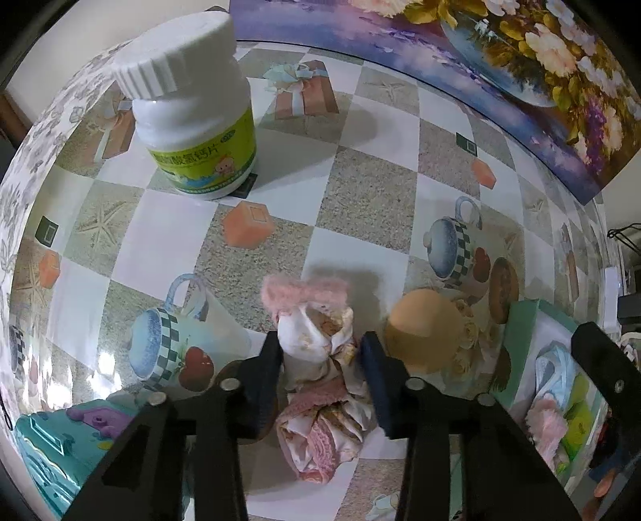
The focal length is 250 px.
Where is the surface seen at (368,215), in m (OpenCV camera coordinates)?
(0.031, -0.037, 0.150)

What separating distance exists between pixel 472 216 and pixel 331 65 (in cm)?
19.5

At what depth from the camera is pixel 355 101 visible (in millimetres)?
170

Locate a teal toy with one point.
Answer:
(52, 441)

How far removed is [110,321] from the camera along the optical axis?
0.12 meters

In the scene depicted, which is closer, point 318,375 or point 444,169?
point 318,375

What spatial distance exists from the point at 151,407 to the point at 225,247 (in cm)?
9.7

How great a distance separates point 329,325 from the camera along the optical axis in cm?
11.3

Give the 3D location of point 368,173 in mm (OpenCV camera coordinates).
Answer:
(34, -70, 156)

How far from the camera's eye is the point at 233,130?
0.09 m

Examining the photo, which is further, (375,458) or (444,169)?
(444,169)

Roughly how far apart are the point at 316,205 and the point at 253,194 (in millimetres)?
40

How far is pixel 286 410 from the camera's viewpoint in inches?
3.90

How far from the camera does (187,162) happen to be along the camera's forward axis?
0.09 m

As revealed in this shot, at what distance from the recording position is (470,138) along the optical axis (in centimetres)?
18.1

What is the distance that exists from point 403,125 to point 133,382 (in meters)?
0.28

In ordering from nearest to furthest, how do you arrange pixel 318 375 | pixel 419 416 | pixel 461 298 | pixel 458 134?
pixel 419 416 → pixel 318 375 → pixel 461 298 → pixel 458 134

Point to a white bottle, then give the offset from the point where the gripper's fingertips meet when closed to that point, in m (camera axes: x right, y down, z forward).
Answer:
[192, 112], offset (-0.049, -0.097, -0.060)

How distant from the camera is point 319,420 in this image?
0.322 feet

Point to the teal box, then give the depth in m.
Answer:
[521,321], 0.130 m
